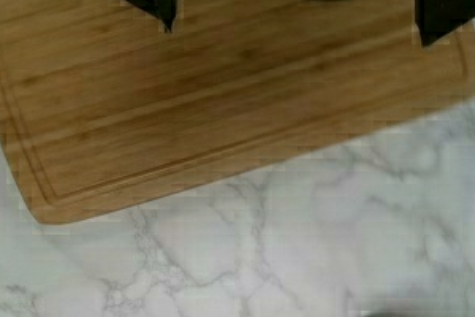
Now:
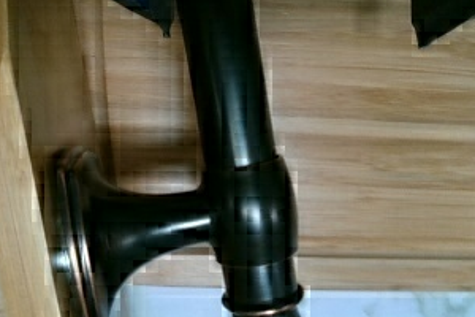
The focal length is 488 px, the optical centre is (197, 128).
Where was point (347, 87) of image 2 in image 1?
[147, 89]
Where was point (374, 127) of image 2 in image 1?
[167, 103]
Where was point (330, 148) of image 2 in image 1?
[149, 121]
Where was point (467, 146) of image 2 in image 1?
[218, 96]
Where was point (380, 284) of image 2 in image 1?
[201, 181]
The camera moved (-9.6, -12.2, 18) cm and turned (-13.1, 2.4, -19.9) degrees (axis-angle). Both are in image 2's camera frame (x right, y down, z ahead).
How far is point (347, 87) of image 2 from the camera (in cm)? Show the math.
Match in image 1: (147, 89)
Lens distortion: small
With the camera's turn undone = (147, 89) rotated by (13.1, -2.4, 19.9) degrees = (161, -45)
Shift in x = 161 − 347 = -186 px
Pixels from centre = 161 − 197 = -36 px
Depth = (focal length × move right − pixels from centre × move ahead) ÷ shift = (488 × (-9.6) − (-36) × 18) ÷ (-186) = (-4684.8 − (-648)) ÷ (-186) = -4036.8 ÷ (-186) = 21.7 cm
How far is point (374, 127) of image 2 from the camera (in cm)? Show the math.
Match in image 1: (167, 103)
Lens distortion: small
With the camera's turn undone = (167, 103) rotated by (13.1, -2.4, 19.9) degrees = (176, -23)
Shift in x = 176 − 374 = -198 px
Pixels from centre = 176 − 197 = -21 px
Depth = (focal length × move right − pixels from centre × move ahead) ÷ shift = (488 × (-9.6) − (-21) × 18) ÷ (-198) = (-4684.8 − (-378)) ÷ (-198) = -4306.8 ÷ (-198) = 21.8 cm
